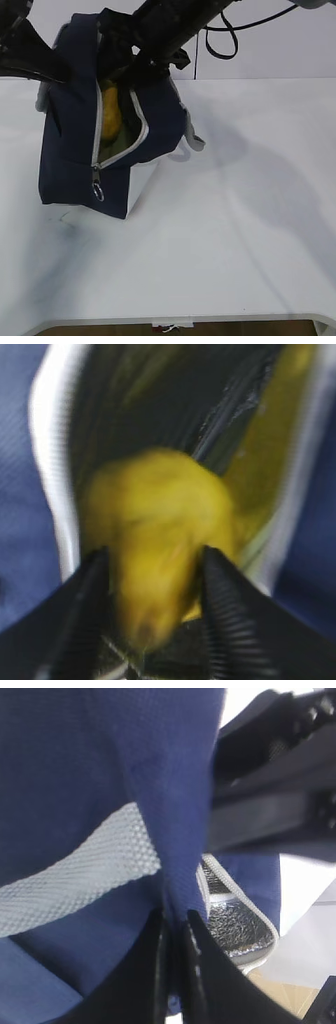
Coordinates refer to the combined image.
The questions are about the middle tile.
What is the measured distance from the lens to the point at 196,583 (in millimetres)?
119

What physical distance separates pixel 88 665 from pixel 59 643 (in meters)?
0.031

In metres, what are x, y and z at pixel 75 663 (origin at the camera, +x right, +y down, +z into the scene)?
(-0.021, 0.034, 0.079)

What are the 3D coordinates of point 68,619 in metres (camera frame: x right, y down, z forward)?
(-0.022, 0.024, 0.077)

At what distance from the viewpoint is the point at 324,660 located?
0.204 ft

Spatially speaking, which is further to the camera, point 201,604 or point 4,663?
point 201,604

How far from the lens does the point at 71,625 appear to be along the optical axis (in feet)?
0.249

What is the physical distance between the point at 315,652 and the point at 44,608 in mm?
58

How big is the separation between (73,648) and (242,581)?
4.6cm

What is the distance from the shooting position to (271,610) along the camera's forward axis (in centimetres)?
8.2

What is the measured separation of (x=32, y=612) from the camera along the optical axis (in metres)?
0.080

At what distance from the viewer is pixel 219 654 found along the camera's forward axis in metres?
0.098

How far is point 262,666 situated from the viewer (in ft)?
0.203

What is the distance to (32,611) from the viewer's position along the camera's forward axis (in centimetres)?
8.0
